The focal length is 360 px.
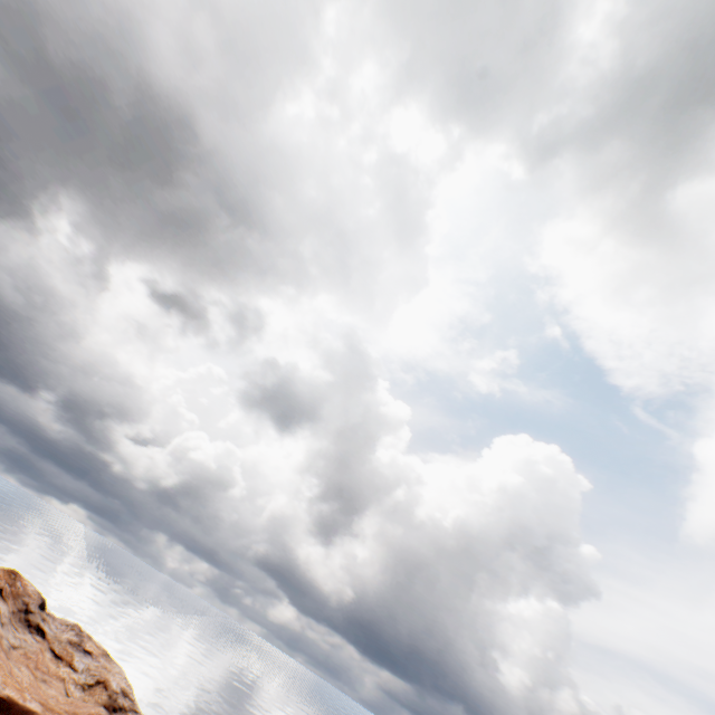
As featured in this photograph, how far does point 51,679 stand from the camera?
33.9 meters

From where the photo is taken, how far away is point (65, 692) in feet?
115

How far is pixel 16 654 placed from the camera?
3244cm

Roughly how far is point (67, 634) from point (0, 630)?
1178 centimetres

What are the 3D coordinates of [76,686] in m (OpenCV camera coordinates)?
(-28.64, 33.53, 36.44)

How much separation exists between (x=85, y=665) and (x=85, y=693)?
10.9ft

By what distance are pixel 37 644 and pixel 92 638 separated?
9124 millimetres

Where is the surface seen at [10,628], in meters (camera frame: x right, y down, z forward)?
(-32.96, 25.74, 33.97)

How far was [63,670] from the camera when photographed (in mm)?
36406

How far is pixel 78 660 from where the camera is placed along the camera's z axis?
129ft

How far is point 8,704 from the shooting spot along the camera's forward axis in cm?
2389

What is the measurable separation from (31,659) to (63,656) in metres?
5.20

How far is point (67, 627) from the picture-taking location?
4081 centimetres

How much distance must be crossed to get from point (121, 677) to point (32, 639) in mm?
12507

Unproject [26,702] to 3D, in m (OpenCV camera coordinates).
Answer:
(-22.93, 23.86, 24.75)

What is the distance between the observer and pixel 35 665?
33688 mm

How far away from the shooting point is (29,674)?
31203mm
